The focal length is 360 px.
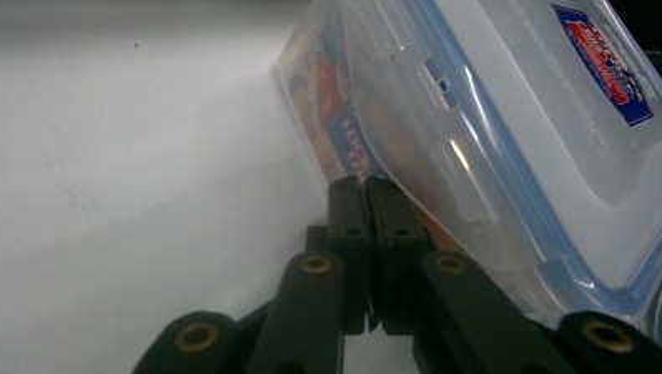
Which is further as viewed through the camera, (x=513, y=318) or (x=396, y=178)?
(x=396, y=178)

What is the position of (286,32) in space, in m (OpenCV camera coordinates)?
(-0.019, -0.066, 0.153)

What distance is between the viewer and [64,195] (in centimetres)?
8.8

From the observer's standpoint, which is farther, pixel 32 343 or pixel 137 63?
pixel 137 63

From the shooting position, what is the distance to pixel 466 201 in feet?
0.273

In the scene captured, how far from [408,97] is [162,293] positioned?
7.9 cm

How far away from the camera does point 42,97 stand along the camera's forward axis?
94mm

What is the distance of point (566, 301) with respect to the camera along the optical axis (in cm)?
7.9

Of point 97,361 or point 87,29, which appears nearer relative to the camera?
point 97,361

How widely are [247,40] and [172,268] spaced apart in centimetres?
9.0

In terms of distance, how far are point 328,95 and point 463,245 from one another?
58mm

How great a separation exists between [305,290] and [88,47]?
0.325ft

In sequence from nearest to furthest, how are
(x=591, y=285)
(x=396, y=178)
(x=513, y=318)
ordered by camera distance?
(x=513, y=318)
(x=591, y=285)
(x=396, y=178)

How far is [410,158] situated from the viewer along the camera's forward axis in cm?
9.2

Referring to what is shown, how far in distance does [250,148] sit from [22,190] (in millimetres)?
60

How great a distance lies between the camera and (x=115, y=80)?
10.6cm

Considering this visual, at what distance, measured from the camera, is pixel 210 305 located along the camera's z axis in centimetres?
9.6

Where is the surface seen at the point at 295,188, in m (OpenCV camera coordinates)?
(-0.012, 0.001, 0.124)

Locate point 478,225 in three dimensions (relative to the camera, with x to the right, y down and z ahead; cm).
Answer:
(3.4, 0.9, 8.3)

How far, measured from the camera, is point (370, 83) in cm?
9.5

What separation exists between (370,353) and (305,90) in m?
0.087

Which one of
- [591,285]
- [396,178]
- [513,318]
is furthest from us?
[396,178]

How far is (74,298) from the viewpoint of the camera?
8.1 centimetres
